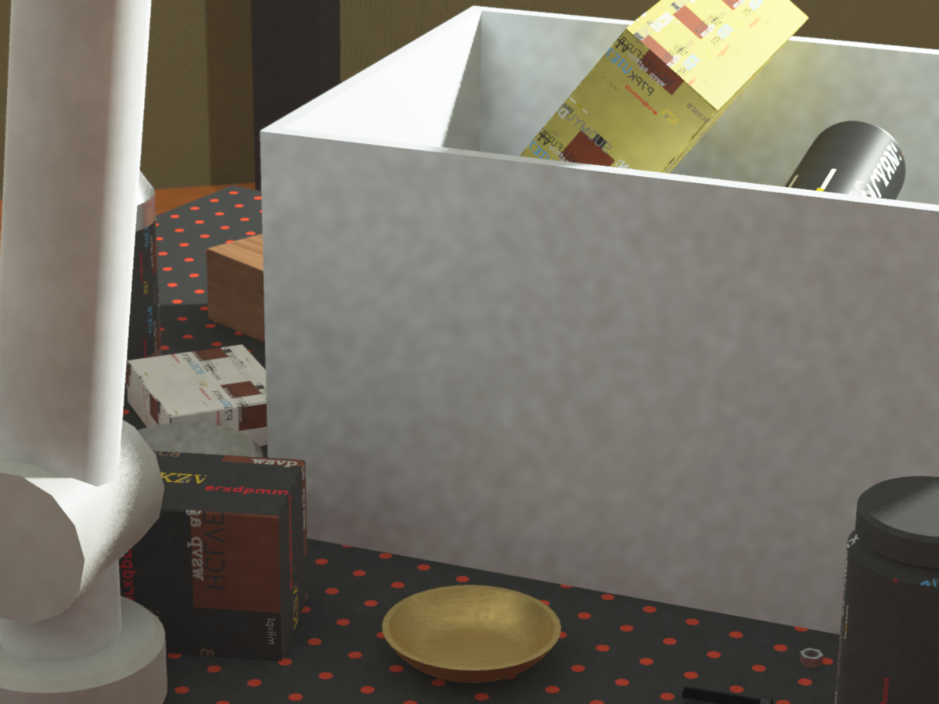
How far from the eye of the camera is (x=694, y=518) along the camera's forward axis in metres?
1.122

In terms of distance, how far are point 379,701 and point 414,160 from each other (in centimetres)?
26.0

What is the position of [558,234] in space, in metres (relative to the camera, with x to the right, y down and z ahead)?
(0.043, -0.056, 1.096)

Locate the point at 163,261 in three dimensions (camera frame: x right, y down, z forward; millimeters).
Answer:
(-216, -64, 1618)

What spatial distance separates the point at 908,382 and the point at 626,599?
7.42 inches

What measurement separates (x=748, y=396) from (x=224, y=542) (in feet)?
0.842

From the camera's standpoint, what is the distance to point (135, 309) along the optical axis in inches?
54.67

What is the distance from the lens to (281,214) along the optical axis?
1.147 m

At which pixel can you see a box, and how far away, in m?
(201, 389), 1.325 m

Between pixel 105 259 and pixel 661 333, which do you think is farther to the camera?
pixel 661 333

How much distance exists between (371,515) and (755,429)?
0.707 feet

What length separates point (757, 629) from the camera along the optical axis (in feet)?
3.672

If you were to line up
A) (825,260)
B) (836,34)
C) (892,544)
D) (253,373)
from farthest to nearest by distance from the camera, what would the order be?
(836,34) > (253,373) > (825,260) > (892,544)

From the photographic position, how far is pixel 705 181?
106.3 centimetres

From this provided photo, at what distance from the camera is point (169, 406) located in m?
1.302

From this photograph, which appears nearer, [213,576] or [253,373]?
[213,576]

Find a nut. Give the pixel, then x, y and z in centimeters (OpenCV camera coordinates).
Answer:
(811, 658), at (16.1, 14.5, 108.2)

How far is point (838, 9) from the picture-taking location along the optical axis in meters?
4.700

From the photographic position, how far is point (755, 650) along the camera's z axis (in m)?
1.099
